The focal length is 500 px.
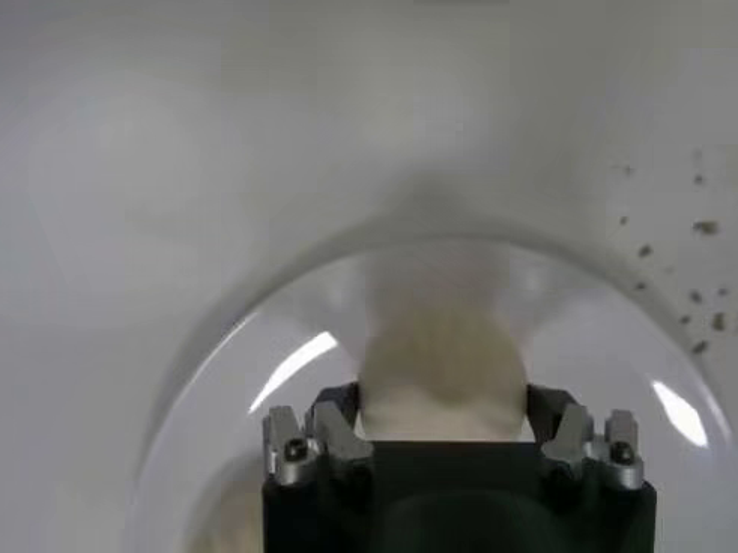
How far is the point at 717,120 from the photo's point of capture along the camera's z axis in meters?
0.280

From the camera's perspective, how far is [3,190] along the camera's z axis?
29.4cm

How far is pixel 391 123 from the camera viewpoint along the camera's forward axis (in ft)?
0.946

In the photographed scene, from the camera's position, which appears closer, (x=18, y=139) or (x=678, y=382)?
(x=678, y=382)

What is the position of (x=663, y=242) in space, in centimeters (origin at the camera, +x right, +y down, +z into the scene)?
(17.2, -2.0, 27.5)

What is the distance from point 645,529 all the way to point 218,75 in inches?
11.67

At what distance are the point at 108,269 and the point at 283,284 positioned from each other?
0.312 ft

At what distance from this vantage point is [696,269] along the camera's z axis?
272 mm

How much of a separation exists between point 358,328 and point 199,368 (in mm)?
81

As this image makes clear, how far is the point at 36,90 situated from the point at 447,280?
25.3 centimetres

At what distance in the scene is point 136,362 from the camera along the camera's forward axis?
281mm

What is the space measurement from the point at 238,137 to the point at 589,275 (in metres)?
0.208

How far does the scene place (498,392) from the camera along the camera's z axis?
232 millimetres

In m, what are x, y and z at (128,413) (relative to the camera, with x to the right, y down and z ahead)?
(-0.128, 0.074, 0.279)

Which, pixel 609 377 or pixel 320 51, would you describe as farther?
pixel 320 51

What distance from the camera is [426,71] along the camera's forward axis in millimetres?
290

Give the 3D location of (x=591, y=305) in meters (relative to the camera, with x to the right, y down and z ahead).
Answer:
(0.118, 0.015, 0.253)

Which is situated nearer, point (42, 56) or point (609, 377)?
point (609, 377)

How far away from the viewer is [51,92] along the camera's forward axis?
0.979 ft

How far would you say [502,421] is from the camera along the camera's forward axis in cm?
22.9

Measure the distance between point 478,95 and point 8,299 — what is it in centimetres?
28.4
